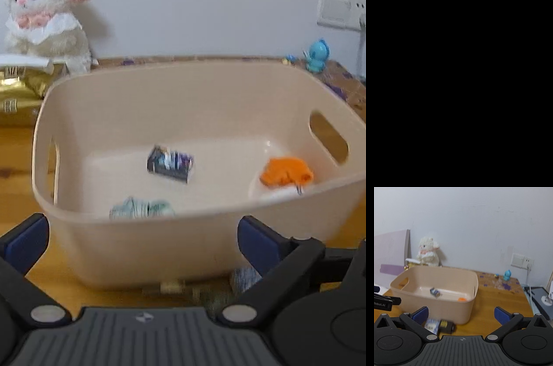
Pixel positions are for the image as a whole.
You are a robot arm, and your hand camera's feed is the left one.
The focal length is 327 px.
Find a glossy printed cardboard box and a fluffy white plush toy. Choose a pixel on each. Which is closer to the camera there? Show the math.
Glossy printed cardboard box: at (171, 163), depth ≈ 37.0 cm
Fluffy white plush toy: at (45, 24), depth ≈ 48.9 cm
Depths: 37.0 < 48.9
Answer: glossy printed cardboard box
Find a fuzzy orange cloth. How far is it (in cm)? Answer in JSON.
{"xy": [286, 170], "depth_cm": 35.1}
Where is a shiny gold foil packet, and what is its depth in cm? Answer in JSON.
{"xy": [11, 95], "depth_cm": 44.9}
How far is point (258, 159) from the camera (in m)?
0.404
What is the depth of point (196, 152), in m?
0.414
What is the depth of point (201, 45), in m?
0.661
